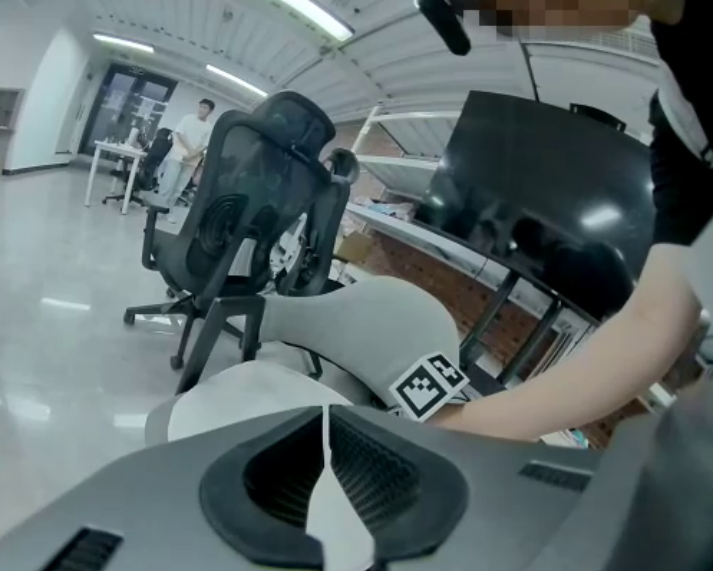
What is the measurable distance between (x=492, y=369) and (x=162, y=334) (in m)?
2.02

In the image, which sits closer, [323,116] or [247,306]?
[247,306]

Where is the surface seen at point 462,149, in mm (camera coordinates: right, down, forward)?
(446, -561, 801)

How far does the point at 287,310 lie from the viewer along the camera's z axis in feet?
1.50

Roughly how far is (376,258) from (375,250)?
0.10 m

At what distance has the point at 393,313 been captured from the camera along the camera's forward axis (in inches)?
19.78

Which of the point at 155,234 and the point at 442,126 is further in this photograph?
the point at 442,126

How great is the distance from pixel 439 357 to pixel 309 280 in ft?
2.64

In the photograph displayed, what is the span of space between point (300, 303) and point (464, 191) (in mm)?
764

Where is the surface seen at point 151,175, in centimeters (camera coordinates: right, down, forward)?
(-242.3, -143.0, 182.8)

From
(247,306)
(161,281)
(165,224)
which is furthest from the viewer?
(165,224)

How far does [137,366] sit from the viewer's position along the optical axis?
0.58m

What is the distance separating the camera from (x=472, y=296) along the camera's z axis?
1.57m

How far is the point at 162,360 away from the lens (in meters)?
0.68

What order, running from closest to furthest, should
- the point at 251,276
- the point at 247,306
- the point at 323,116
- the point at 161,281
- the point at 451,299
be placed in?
the point at 247,306 < the point at 323,116 < the point at 251,276 < the point at 161,281 < the point at 451,299

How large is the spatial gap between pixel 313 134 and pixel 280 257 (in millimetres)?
2692

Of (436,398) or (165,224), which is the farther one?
(165,224)

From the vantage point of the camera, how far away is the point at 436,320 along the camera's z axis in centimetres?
47.2

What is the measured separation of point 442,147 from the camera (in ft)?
5.58

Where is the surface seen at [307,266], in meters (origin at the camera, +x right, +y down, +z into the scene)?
(-0.236, -0.097, 1.037)

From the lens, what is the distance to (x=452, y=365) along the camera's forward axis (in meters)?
0.30

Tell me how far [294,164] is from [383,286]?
1.712 ft

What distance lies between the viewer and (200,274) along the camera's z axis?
25.86 inches
